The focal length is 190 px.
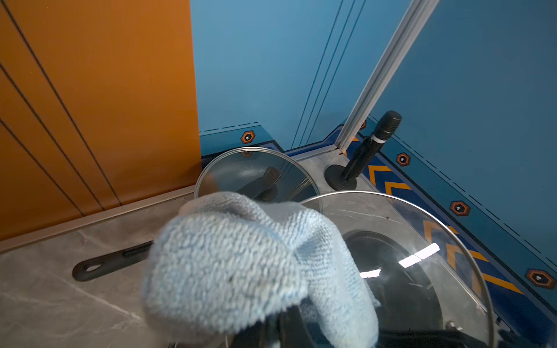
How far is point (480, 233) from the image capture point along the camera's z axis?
0.542 m

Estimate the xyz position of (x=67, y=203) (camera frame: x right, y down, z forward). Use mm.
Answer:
(-437, 66, 416)

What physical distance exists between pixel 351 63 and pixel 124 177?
660 millimetres

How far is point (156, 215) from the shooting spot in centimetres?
47.3

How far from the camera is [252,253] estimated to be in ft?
0.219

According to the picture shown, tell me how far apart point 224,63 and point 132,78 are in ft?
0.530

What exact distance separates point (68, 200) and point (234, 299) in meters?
0.548

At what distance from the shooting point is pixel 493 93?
461 millimetres

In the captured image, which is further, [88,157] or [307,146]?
[307,146]

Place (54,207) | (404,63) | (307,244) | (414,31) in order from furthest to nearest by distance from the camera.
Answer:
(404,63) → (414,31) → (54,207) → (307,244)

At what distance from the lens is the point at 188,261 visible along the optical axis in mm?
63

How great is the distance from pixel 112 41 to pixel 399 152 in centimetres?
78.7

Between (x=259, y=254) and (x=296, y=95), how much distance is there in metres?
0.535

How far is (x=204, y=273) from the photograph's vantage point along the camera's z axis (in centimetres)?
6.3

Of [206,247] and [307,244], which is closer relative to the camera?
[206,247]

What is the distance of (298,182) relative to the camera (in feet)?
1.812

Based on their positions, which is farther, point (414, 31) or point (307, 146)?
point (307, 146)

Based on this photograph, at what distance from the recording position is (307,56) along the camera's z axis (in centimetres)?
47.5

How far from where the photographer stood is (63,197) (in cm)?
40.2

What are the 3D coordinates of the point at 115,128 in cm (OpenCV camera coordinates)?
(-29.3, -7.4, 36.3)

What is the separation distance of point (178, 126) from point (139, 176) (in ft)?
0.505

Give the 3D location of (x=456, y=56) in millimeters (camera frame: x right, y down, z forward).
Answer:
(473, -275, 499)

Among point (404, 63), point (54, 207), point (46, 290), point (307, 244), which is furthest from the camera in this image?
point (404, 63)
